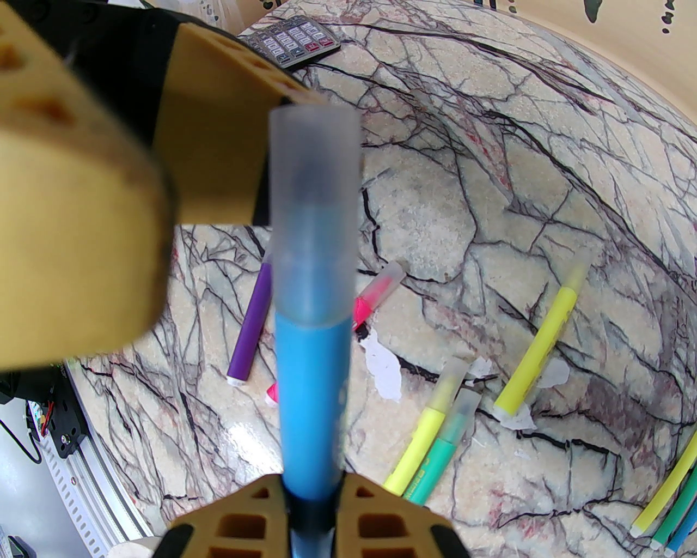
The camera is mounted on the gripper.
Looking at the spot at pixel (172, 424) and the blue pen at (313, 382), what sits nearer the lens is the blue pen at (313, 382).
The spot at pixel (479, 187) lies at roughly 10.2 inches from the camera.
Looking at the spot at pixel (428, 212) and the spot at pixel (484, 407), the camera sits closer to the spot at pixel (484, 407).
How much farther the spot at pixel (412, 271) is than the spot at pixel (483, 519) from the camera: 3.1 inches.
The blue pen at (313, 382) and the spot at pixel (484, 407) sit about 7.6 inches from each other.
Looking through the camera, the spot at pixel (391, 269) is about 10.0 inches away.
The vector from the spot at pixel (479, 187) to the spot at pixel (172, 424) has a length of 12.6 inches.
